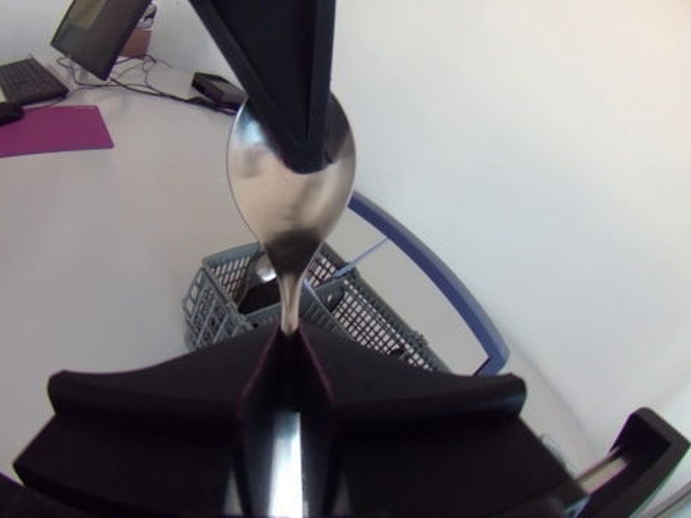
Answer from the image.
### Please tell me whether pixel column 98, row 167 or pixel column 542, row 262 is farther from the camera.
pixel column 542, row 262

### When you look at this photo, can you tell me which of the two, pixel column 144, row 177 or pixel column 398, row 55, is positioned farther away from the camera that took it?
pixel column 398, row 55

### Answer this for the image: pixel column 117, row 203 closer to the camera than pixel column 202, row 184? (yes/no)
yes

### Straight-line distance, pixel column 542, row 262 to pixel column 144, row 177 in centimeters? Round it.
~80 centimeters

